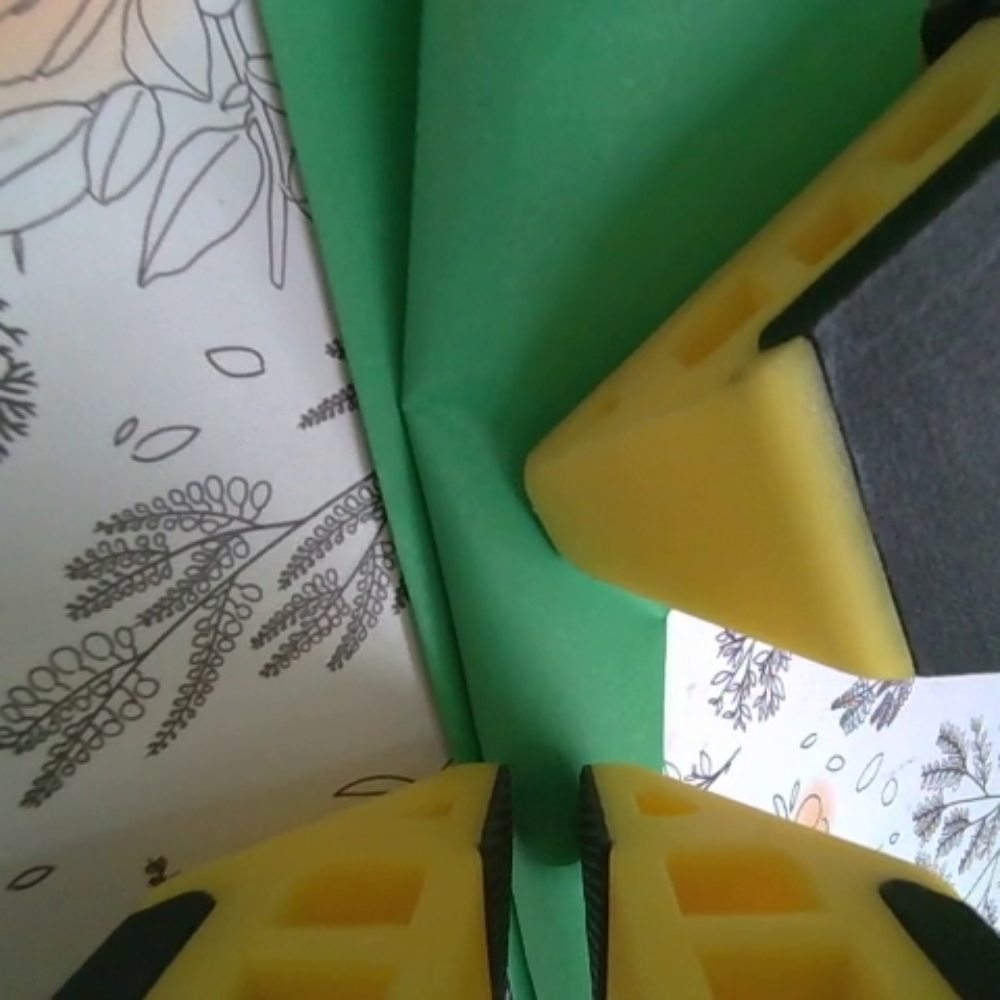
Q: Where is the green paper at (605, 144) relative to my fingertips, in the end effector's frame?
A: 0.5 centimetres to the right, 6.9 centimetres up, 1.7 centimetres forward
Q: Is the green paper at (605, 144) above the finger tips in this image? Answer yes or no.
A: yes
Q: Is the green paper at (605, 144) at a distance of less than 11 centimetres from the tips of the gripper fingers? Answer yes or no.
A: yes
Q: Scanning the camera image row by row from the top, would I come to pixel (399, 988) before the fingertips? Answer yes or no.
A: no
